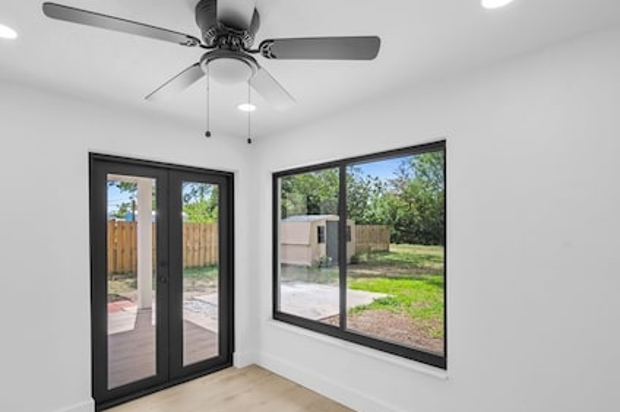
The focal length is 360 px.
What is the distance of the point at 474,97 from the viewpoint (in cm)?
234

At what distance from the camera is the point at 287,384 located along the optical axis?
3332 mm

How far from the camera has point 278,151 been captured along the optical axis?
12.2 ft

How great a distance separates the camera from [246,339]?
3848 millimetres

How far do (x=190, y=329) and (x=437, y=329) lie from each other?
7.79 feet

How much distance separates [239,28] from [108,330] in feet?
8.87

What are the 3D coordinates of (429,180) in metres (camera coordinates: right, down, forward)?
(0.96, -0.20, 2.93)

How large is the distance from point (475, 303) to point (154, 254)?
2687 mm

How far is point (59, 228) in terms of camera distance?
263 centimetres

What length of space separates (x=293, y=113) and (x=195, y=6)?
1563 millimetres

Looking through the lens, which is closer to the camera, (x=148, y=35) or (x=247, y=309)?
(x=148, y=35)

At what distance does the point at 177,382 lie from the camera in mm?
3317

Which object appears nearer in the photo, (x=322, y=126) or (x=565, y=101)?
(x=565, y=101)

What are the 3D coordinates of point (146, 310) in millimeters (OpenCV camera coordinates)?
(-1491, 961, 3228)

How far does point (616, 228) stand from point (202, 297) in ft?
10.8

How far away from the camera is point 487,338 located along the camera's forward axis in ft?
7.30

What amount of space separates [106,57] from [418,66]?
74.8 inches

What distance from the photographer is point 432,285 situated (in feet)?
10.4

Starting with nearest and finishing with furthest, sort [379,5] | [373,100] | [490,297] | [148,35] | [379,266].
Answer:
[148,35]
[379,5]
[490,297]
[373,100]
[379,266]

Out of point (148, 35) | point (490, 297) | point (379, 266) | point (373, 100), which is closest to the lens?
point (148, 35)

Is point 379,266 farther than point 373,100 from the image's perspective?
Yes

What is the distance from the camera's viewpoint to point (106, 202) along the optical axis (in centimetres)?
298

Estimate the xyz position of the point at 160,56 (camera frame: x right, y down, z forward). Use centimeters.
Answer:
(-88, -87, 211)
